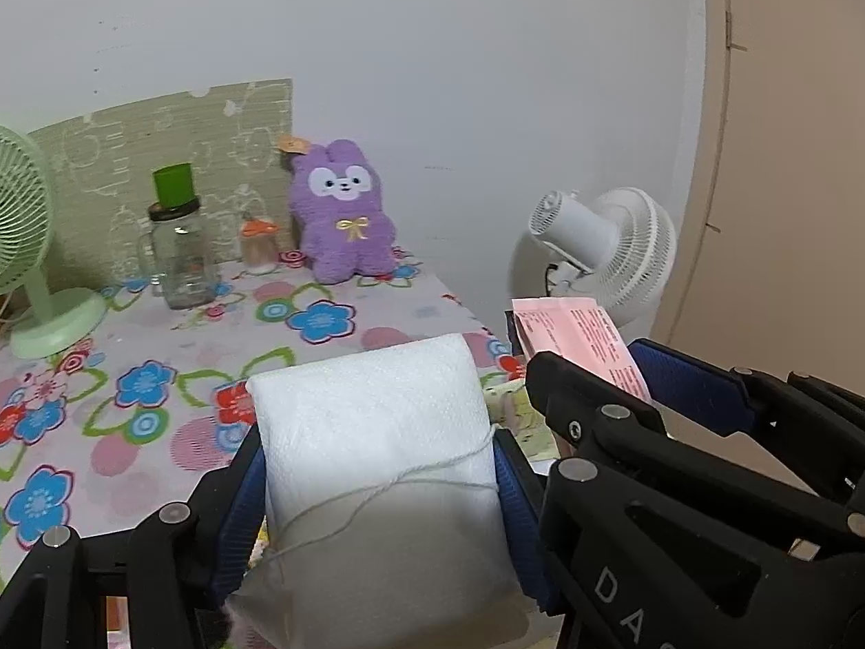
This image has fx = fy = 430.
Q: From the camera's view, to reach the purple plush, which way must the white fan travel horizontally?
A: Left
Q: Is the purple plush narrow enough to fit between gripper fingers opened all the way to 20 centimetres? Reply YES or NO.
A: YES
